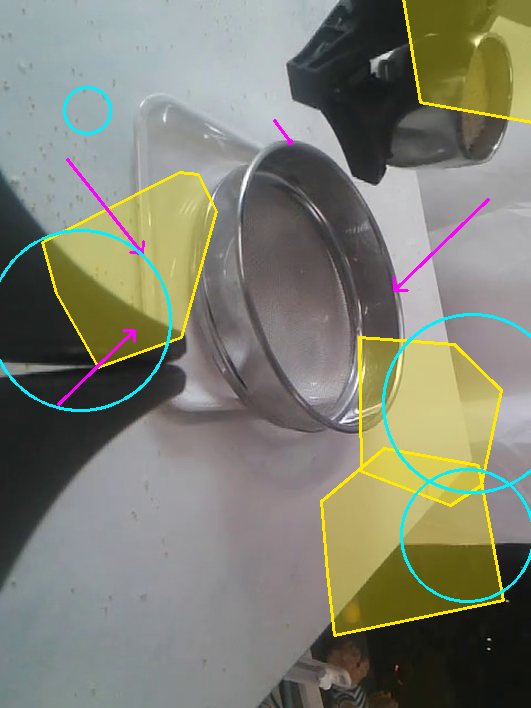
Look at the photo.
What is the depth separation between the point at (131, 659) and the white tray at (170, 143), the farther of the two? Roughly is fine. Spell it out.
Seventy millimetres
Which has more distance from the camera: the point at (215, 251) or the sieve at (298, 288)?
The sieve at (298, 288)
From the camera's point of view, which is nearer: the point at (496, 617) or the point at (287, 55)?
The point at (287, 55)
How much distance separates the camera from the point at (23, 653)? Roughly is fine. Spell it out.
Two hundred forty-three millimetres
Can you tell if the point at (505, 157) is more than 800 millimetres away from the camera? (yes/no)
No
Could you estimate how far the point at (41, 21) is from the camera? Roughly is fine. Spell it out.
Two hundred ninety-one millimetres
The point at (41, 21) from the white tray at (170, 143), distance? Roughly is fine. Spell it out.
Ninety-three millimetres
